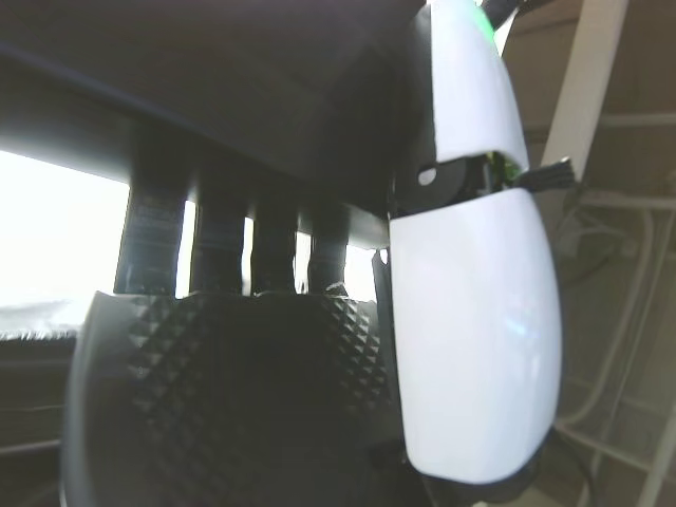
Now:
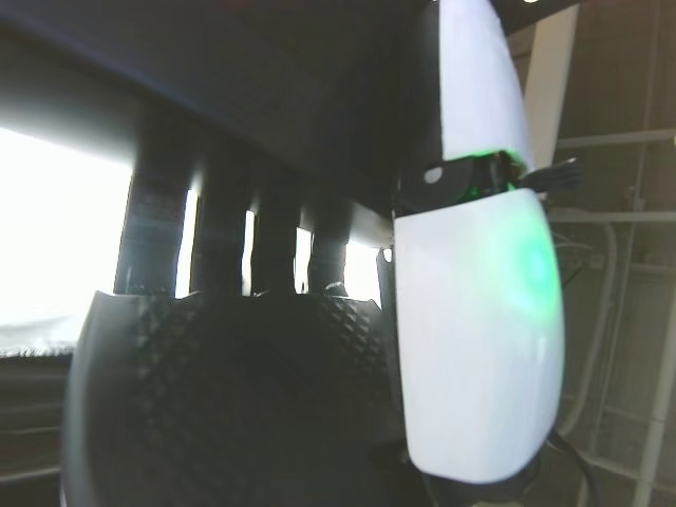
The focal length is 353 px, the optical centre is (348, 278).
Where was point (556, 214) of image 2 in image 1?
[590, 198]
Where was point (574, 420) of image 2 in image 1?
[588, 409]
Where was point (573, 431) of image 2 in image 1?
[584, 419]
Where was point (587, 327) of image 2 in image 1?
[612, 316]
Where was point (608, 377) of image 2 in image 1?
[629, 368]
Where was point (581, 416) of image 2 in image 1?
[596, 405]
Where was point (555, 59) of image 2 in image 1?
[604, 24]
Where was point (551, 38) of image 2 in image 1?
out of view
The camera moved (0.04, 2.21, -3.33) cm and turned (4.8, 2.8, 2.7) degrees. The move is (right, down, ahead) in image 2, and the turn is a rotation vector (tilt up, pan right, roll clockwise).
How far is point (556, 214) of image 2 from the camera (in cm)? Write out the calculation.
In image 1: (590, 198)
Lens distortion: small
Corrected for the turn = (590, 198) rotated by (-4.8, -2.8, -2.7) degrees = (559, 220)
Shift in y = 220 - 214 = 6 px, too small to triangulate
Estimated depth ≈ 193.6 cm
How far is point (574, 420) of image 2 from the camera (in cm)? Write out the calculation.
In image 1: (588, 409)
Lens distortion: small
Corrected for the turn = (588, 409) rotated by (-4.8, -2.8, -2.7) degrees = (578, 428)
Shift in y = 428 - 420 = 8 px, too small to triangulate
Estimated depth ≈ 193.4 cm
